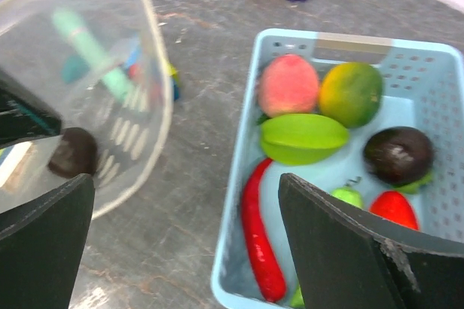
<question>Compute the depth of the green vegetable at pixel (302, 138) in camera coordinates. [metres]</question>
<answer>The depth is 0.345 m.</answer>
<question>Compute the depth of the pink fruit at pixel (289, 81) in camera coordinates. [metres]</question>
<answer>The depth is 0.357 m.</answer>
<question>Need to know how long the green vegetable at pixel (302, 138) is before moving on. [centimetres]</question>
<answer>About 9.6 cm, I think.</answer>
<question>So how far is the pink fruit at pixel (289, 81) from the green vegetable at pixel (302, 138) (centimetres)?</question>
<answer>approx 6.4 cm</answer>
